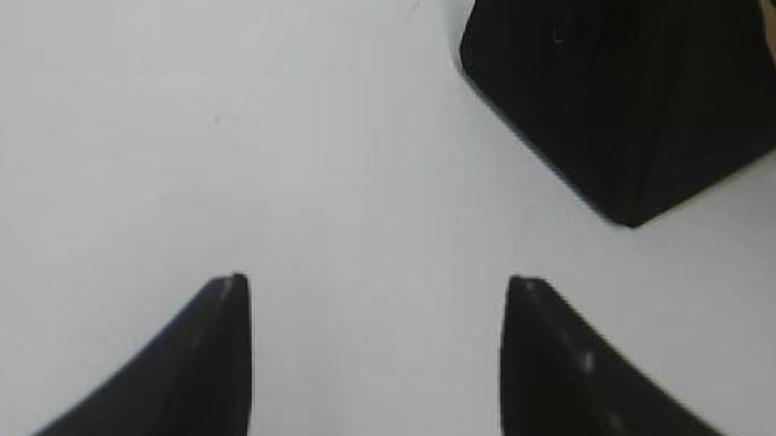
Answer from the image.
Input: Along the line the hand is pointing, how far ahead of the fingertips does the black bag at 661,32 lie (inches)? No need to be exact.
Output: 9 in or so.
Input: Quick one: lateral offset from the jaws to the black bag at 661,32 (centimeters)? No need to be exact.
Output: My estimate is 12 cm right.
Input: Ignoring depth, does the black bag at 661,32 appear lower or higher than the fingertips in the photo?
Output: The black bag at 661,32 is higher in the photo.
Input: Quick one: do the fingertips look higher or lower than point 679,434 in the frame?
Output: The fingertips are higher in the frame.
